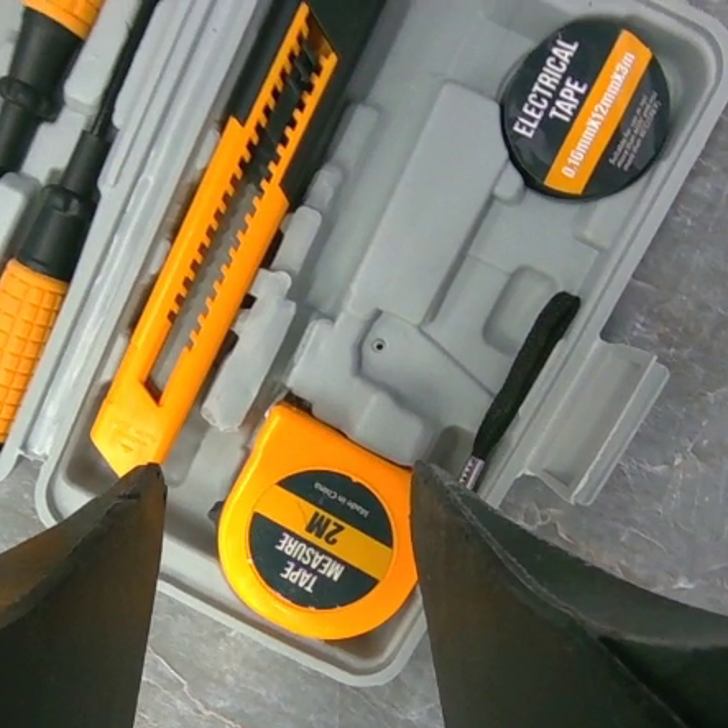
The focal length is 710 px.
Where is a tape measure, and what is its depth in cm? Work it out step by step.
Position in the image: (317, 510)
Opposite edges: (278, 625), (366, 450)
Size in the image = sqrt((366 - 278)**2 + (625 - 450)**2) = 196 px
Real size ~ 5.6 cm
Depth = focal length * real size / size in the image = 710 * 5.6 / 196 = 20.3 cm
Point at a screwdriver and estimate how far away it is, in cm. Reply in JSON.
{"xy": [41, 53], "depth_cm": 19.3}
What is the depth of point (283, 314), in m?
0.20
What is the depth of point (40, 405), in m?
0.20
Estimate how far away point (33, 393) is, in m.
0.20
